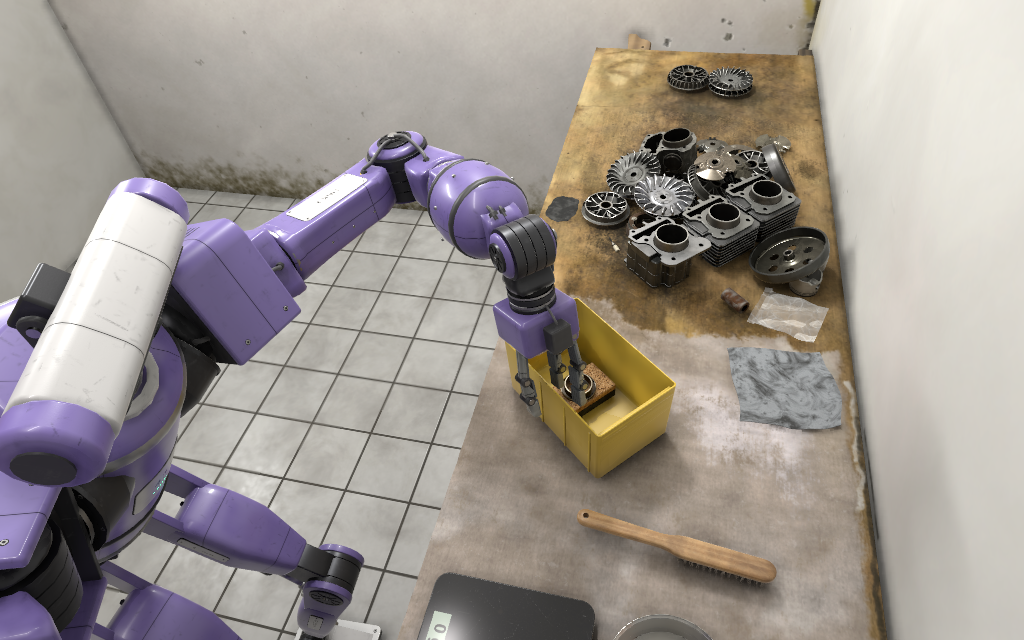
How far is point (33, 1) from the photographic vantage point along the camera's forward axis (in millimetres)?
2463

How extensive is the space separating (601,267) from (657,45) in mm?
1099

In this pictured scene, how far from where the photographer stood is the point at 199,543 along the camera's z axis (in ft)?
3.80

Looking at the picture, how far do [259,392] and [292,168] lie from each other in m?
1.08

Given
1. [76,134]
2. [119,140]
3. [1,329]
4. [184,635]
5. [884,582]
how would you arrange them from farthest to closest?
[119,140], [76,134], [184,635], [884,582], [1,329]

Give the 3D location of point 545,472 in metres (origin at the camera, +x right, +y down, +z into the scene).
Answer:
(0.052, 0.236, 1.038)

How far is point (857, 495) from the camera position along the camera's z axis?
3.200 feet

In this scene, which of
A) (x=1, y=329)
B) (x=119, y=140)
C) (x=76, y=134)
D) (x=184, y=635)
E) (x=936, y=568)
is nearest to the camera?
(x=1, y=329)

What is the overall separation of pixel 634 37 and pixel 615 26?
7.3 cm

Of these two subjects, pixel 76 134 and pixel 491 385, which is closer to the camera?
pixel 491 385

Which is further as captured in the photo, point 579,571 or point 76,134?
point 76,134

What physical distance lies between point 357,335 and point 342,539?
76.3 centimetres

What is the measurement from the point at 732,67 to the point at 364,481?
157.5 centimetres

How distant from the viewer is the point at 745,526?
955 millimetres

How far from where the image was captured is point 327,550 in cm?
129.5

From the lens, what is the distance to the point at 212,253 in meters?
0.79

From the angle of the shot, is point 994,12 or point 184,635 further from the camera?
point 184,635

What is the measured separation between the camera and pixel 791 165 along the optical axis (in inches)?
60.37

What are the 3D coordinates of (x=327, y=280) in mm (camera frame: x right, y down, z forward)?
(-709, -152, 2578)

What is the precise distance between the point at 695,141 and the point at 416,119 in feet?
4.37

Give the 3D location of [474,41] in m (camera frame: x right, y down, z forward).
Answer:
(-0.125, -0.927, 2.231)

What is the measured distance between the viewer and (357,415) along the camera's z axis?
2.13m

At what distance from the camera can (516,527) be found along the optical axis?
0.98 m
